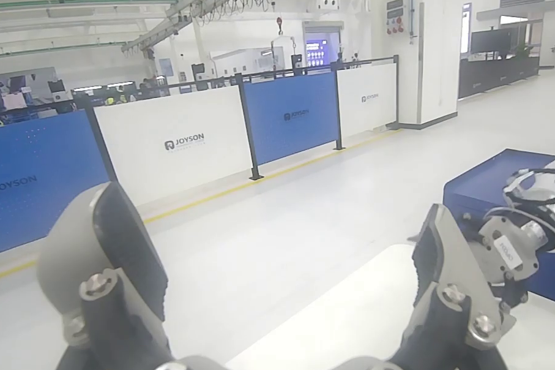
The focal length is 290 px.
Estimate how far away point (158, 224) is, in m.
2.79
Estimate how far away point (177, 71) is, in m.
5.65
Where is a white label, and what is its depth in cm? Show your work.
Position in the image: (503, 245)
Edge pixels: (498, 238), (516, 266)
Size in pixels = √((516 − 498)² + (266 − 238)²) = 33 px
Real size ≈ 3.6 cm
Depth = focal length × real size ÷ size in pixels = 290 × 3.6 ÷ 33 = 31.6 cm
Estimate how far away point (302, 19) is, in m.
5.66
